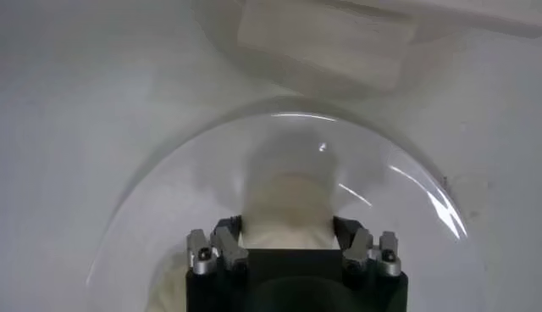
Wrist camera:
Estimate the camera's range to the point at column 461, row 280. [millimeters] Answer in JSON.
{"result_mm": 244}
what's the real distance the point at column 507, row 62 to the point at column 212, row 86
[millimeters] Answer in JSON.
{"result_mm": 301}
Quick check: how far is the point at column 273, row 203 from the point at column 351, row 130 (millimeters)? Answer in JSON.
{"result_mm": 92}
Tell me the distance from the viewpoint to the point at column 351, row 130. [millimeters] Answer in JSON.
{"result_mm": 246}
